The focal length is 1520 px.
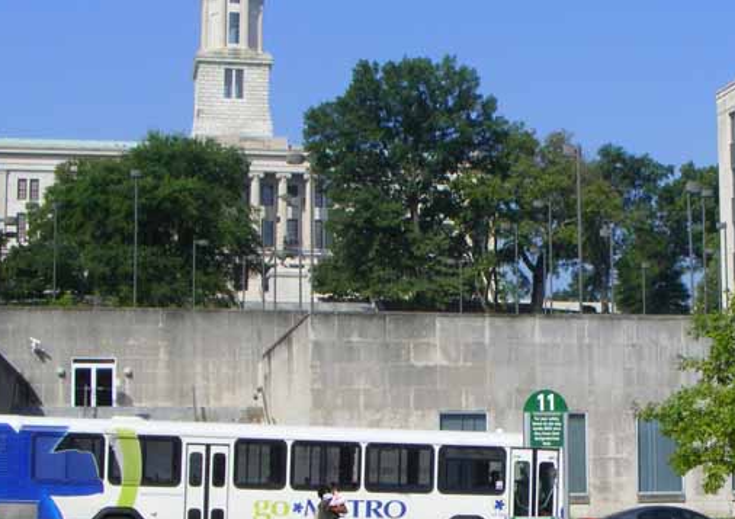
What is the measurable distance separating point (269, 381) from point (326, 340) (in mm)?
8666

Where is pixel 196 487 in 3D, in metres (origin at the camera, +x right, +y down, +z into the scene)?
(-3.28, 4.38, 29.11)

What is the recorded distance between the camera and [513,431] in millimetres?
42340

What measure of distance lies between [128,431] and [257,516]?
9.82 ft

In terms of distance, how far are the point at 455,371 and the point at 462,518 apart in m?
12.5

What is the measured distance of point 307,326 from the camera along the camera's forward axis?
4279cm

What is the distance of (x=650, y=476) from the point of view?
42.5 metres

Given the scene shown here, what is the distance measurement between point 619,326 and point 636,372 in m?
1.39

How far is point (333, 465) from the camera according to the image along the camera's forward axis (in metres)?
29.9

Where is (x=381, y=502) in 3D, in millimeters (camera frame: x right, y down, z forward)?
(270, 4763, 29792)

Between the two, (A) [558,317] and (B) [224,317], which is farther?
(B) [224,317]

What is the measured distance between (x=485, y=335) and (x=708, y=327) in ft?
50.2

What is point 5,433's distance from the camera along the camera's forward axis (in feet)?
94.4

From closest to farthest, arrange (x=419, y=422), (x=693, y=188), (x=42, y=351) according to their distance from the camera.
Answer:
(x=419, y=422) < (x=42, y=351) < (x=693, y=188)

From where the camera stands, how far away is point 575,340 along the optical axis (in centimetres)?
4284

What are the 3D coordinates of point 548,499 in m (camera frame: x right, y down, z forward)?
(3.62, 4.80, 30.42)

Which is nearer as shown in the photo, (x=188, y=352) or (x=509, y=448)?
(x=509, y=448)

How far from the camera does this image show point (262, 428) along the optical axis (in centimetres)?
2955

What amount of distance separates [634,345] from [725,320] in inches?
620

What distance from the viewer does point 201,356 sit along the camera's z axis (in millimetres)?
52529

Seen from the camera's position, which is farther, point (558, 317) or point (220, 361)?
point (220, 361)

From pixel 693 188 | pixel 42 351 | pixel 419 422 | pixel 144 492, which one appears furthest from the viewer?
pixel 693 188

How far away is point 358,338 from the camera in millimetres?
42276
